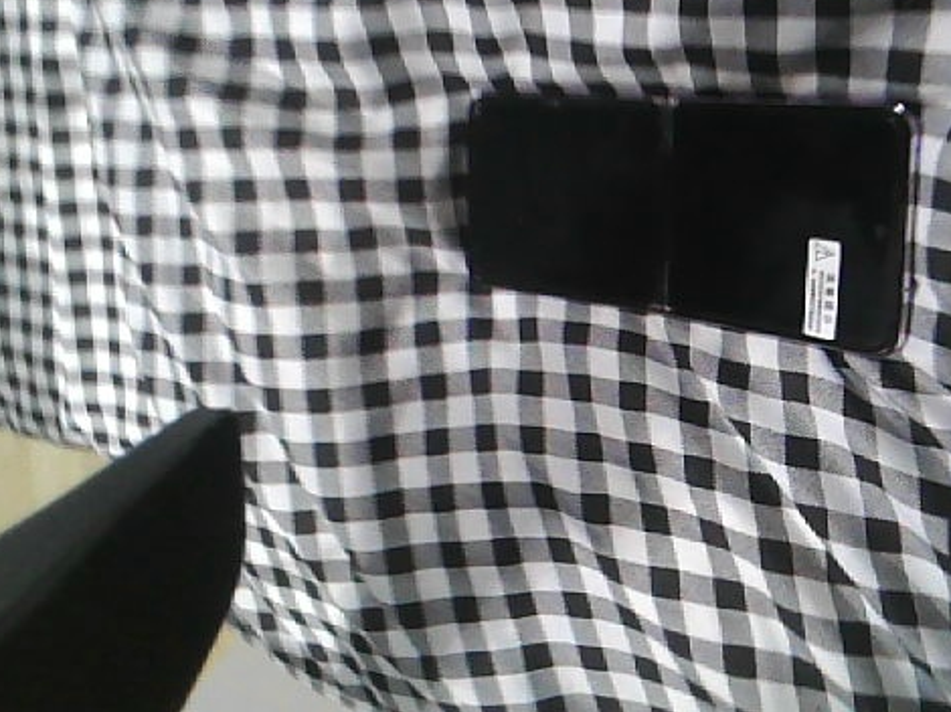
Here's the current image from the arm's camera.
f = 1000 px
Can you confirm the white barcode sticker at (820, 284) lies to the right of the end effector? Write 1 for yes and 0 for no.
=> 1
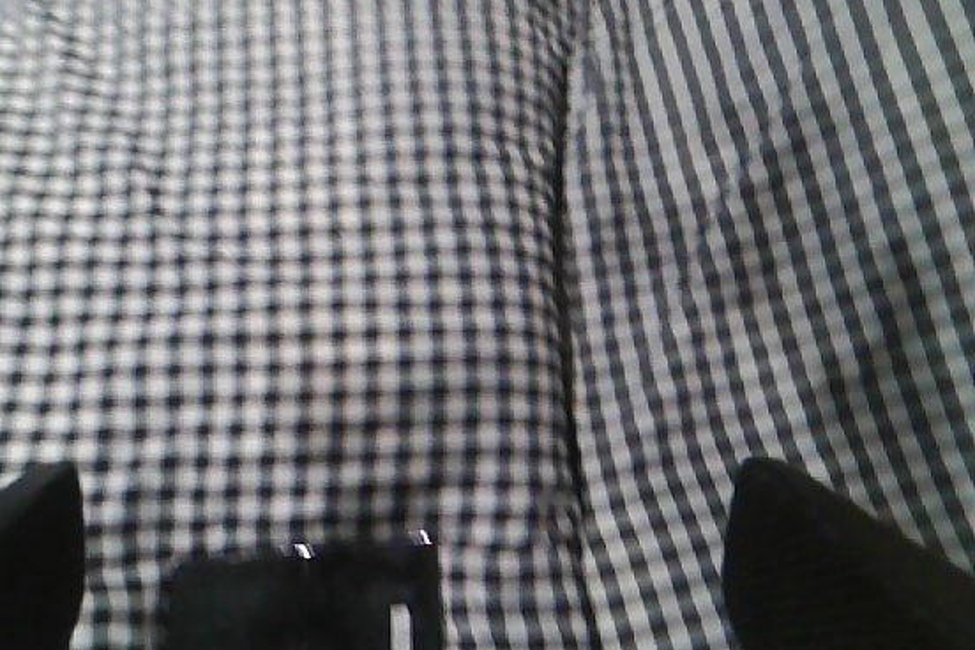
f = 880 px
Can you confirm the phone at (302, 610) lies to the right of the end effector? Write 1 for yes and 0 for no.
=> 0
